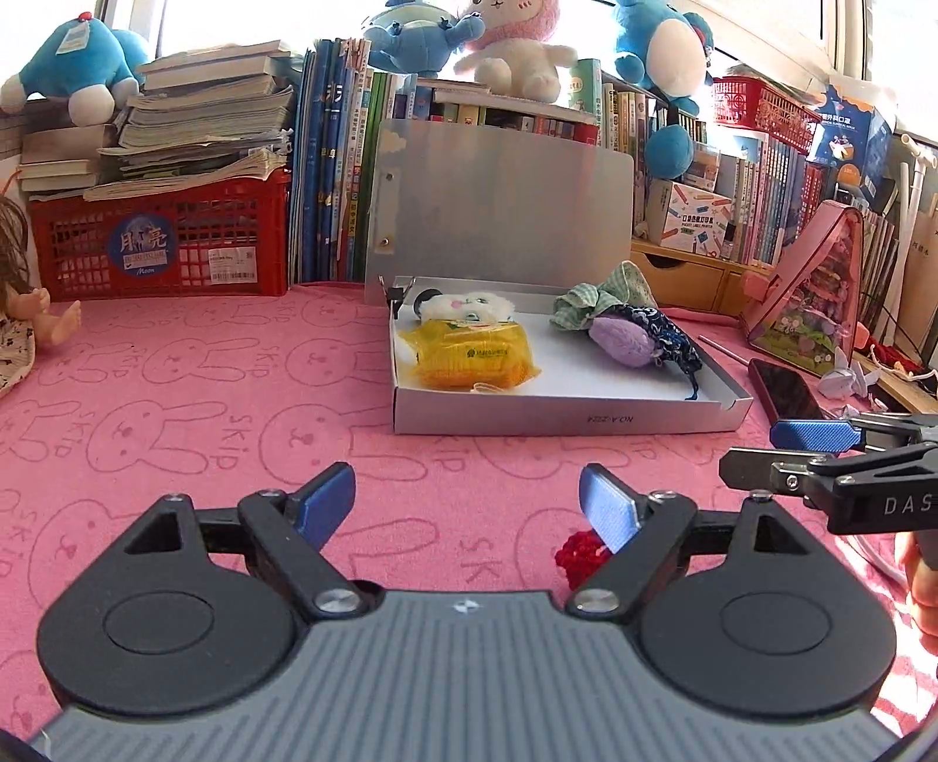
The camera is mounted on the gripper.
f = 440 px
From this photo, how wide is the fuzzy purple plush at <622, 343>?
Roughly 3.9 cm.
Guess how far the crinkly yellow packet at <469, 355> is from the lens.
Roughly 31.4 cm.
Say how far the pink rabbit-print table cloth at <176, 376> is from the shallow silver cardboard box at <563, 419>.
Roughly 30.3 cm.
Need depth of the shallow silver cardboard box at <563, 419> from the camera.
Roughly 29.5 cm.
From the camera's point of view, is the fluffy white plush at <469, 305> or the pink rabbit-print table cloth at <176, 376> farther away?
The fluffy white plush.
